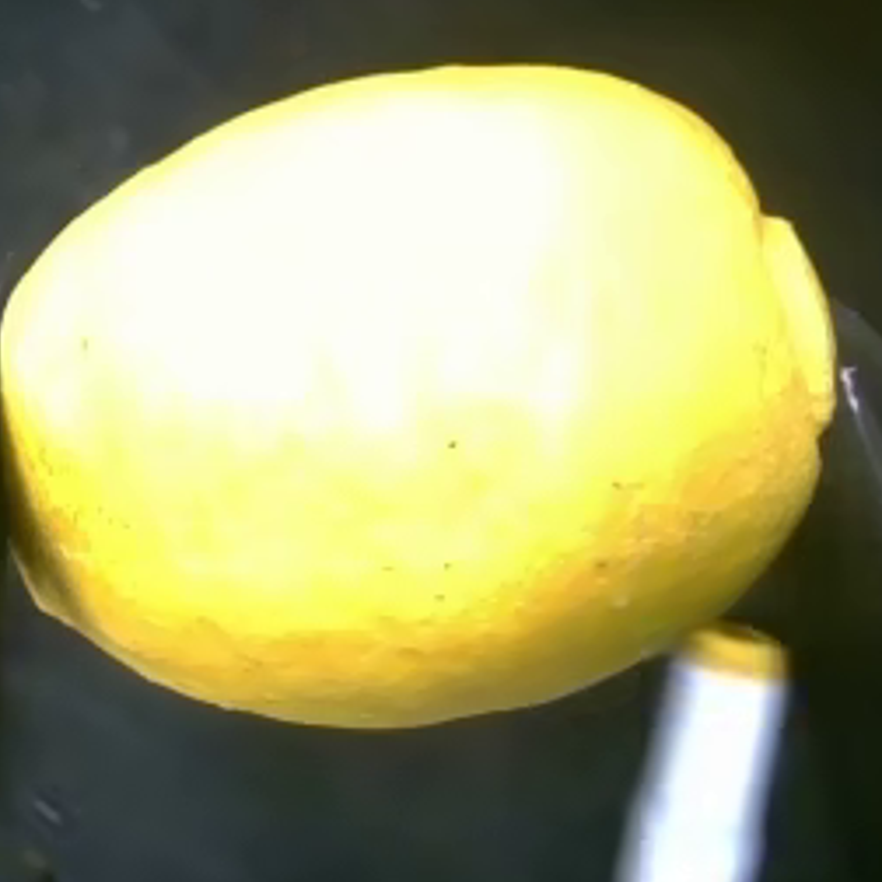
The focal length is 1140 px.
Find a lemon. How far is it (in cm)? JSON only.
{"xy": [418, 348], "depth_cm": 8.3}
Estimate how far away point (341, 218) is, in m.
0.089
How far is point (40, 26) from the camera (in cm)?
17.7
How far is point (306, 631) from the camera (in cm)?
8.7
